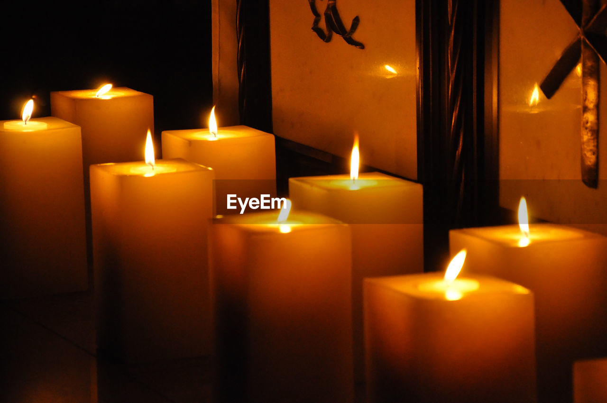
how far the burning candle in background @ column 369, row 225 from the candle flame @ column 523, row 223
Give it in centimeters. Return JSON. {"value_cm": 9.9}
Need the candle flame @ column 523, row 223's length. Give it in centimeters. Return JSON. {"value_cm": 2.7}
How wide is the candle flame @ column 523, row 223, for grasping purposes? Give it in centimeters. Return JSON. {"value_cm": 0.6}
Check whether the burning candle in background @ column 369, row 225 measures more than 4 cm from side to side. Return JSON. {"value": true}
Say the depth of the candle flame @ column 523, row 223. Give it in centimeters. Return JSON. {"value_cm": 70.9}
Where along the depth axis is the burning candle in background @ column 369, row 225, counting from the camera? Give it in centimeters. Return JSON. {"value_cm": 76.2}
